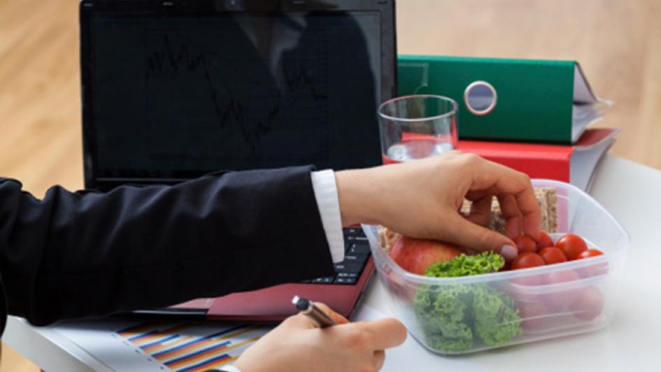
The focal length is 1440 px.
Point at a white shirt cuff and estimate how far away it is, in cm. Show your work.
Pixel: (329, 211)
Edge pixels: (321, 170), (339, 261)
Apparent size = sqrt((339 - 321)^2 + (261 - 170)^2) = 93 px
Real size: about 9.0 cm
Distance = focal length * real size / apparent size = 1440 * 9.0 / 93 = 139.4 cm
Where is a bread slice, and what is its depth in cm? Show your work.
Pixel: (544, 208)
Edge pixels: (462, 213), (557, 208)
Apparent size = sqrt((557 - 462)^2 + (213 - 208)^2) = 95 px
Real size: about 9.7 cm
Distance = focal length * real size / apparent size = 1440 * 9.7 / 95 = 147.0 cm
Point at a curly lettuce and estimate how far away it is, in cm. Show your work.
Pixel: (466, 307)
Edge pixels: (413, 303), (517, 312)
Apparent size = sqrt((517 - 413)^2 + (312 - 303)^2) = 104 px
Real size: about 9.9 cm
Distance = focal length * real size / apparent size = 1440 * 9.9 / 104 = 137.1 cm
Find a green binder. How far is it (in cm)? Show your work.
Pixel: (506, 95)
Edge pixels: (397, 72), (601, 114)
Apparent size = sqrt((601 - 397)^2 + (114 - 72)^2) = 208 px
Real size: about 24.4 cm
Distance = focal length * real size / apparent size = 1440 * 24.4 / 208 = 168.9 cm
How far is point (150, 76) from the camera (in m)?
1.692
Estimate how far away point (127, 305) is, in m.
1.409
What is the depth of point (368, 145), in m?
1.640
